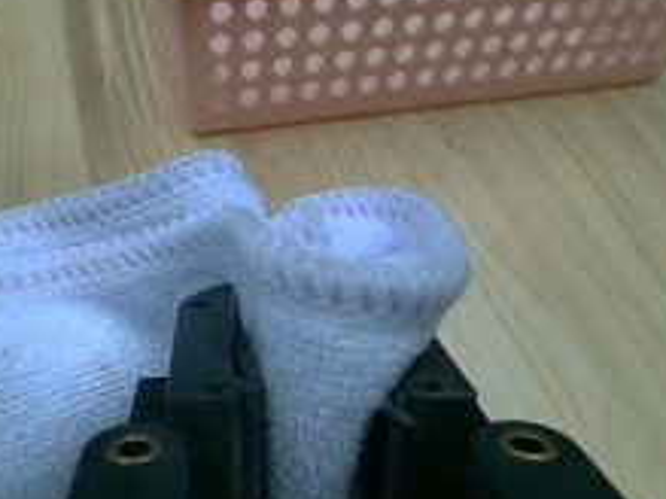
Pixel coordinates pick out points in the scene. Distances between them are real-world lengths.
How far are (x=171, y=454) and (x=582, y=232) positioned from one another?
293 millimetres

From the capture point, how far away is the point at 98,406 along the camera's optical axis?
9.5cm

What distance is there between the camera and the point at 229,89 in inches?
12.24

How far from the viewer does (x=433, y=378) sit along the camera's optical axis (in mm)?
79

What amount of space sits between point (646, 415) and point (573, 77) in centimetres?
19.1

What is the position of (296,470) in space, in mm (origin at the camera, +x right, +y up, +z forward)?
(-5, -28, 82)

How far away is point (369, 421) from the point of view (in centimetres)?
8.1

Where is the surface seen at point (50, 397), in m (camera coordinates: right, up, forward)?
(-0.041, -0.021, 0.091)

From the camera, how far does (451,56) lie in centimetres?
33.9

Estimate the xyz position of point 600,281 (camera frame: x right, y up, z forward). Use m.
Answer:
(0.115, -0.015, 0.307)

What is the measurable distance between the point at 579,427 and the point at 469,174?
13.3cm

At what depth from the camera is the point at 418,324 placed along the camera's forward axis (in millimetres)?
82

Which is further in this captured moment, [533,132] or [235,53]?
[533,132]

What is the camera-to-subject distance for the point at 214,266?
99 millimetres

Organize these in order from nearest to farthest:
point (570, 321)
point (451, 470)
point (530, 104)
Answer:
point (451, 470) < point (570, 321) < point (530, 104)

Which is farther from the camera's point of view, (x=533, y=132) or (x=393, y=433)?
(x=533, y=132)

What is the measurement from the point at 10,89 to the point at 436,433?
332mm

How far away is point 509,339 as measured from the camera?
0.919ft

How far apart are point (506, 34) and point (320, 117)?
0.10 meters

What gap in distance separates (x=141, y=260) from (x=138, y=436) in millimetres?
40

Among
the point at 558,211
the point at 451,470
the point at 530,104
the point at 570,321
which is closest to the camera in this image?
the point at 451,470

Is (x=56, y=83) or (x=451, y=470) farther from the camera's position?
(x=56, y=83)

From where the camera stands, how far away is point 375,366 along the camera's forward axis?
80 mm
